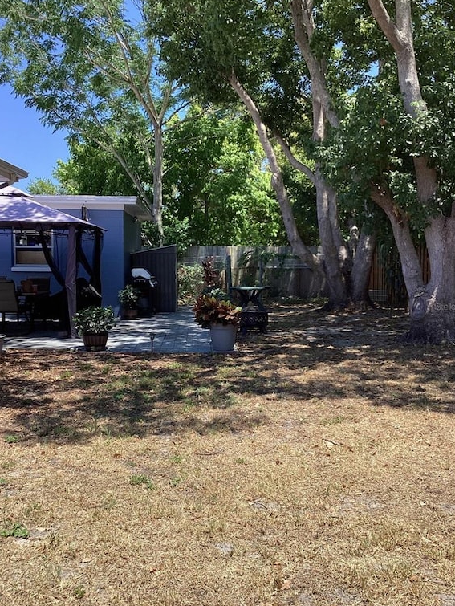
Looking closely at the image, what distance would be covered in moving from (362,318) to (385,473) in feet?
30.8

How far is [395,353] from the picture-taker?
27.0ft

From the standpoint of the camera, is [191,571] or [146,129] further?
[146,129]

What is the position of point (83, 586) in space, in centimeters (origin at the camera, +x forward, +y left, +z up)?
(243, 62, -121)

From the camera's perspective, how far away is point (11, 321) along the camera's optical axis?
12280 mm

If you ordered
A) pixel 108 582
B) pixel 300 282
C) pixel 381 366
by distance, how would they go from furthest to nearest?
pixel 300 282 → pixel 381 366 → pixel 108 582

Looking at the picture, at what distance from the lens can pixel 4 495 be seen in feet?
11.0

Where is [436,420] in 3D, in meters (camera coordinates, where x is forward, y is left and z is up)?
(4.97, -1.81, -1.02)

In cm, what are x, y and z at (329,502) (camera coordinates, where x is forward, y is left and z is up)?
(329, -59, -115)

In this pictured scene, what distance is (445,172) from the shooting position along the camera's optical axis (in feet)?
29.5

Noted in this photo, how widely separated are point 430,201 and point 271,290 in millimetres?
10535

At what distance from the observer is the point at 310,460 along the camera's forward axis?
398 cm

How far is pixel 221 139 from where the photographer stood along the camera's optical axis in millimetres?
22239

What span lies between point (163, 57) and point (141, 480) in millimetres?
11757

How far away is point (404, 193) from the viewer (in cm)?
863

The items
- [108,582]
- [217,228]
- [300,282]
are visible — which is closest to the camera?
[108,582]

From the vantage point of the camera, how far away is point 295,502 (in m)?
3.28

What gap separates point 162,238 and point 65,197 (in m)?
5.97

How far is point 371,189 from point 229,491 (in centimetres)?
678

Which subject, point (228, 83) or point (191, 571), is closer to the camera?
point (191, 571)

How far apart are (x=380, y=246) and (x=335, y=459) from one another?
11639 mm

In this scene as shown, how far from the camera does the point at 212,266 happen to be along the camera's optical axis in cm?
1761

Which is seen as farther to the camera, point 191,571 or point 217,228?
point 217,228
